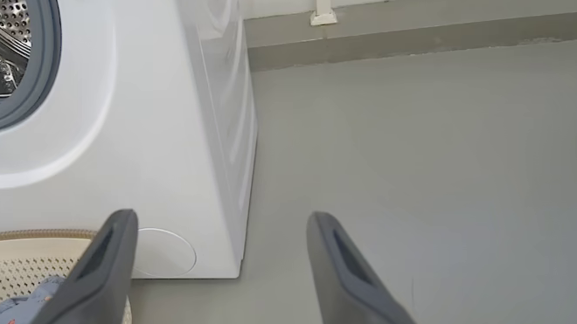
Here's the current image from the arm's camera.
**distance from camera to the spot at x=247, y=271?
[A] 90.9 centimeters
[B] 62.6 centimeters**
B

**distance from camera to the spot at x=148, y=37?
[A] 38.2 centimeters
[B] 10.4 centimeters
[C] 20.0 centimeters
[D] 73.2 centimeters**
A

**distance from camera to the spot at x=531, y=155?
[A] 50.3 centimeters
[B] 79.6 centimeters
[C] 31.7 centimeters**
B

**distance from camera to the spot at x=362, y=90?
[A] 239.4 centimeters
[B] 156.9 centimeters
[C] 102.9 centimeters**
C

